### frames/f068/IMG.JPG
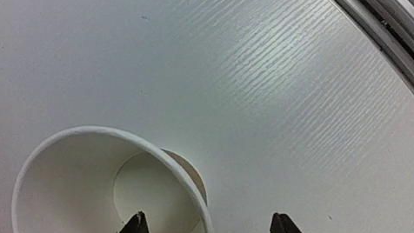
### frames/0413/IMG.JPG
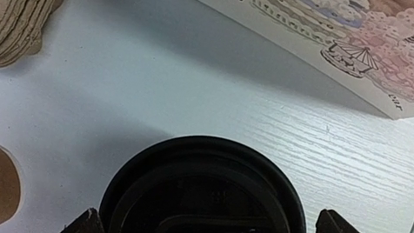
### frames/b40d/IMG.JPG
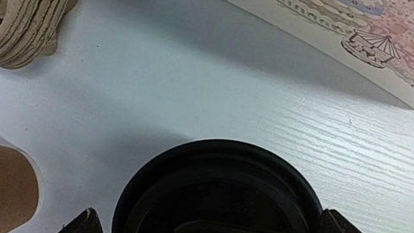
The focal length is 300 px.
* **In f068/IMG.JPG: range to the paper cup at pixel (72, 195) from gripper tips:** 75 millimetres.
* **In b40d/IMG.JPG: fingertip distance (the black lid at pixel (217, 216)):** 5 millimetres.
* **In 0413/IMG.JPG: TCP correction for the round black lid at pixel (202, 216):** 3 millimetres to the left, 1 millimetre up.
